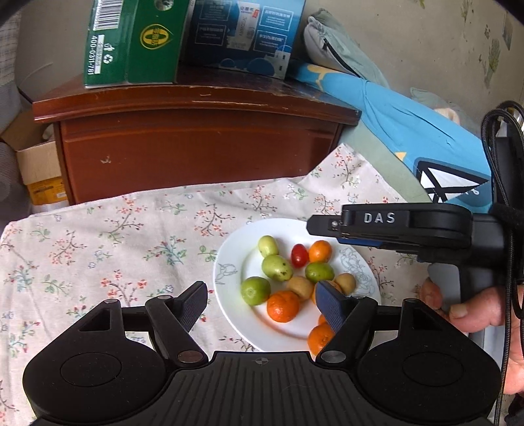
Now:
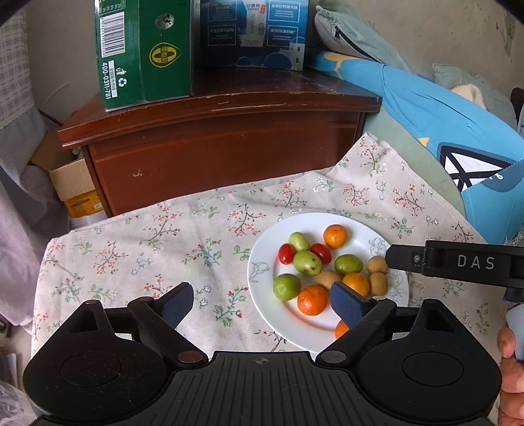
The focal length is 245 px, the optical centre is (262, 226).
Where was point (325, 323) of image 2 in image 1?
[296, 331]
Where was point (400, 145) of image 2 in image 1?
[375, 159]
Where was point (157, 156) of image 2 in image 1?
[129, 144]
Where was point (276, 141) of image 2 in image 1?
[252, 143]
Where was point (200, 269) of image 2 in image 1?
[162, 268]
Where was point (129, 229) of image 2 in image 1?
[90, 219]
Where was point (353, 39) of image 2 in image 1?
[340, 53]
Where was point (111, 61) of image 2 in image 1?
[102, 35]
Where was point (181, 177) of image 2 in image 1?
[150, 169]
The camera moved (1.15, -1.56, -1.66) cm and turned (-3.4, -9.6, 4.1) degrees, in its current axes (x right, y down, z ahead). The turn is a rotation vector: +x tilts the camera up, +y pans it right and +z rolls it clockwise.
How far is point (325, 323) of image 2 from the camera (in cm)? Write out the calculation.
Same point in image 1: (296, 331)
Lens distortion: too large to triangulate
Estimated depth ≈ 24.2 cm
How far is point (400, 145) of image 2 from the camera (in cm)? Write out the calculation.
Same point in image 1: (375, 159)
Lens distortion: too large to triangulate
Estimated depth ≈ 33.8 cm
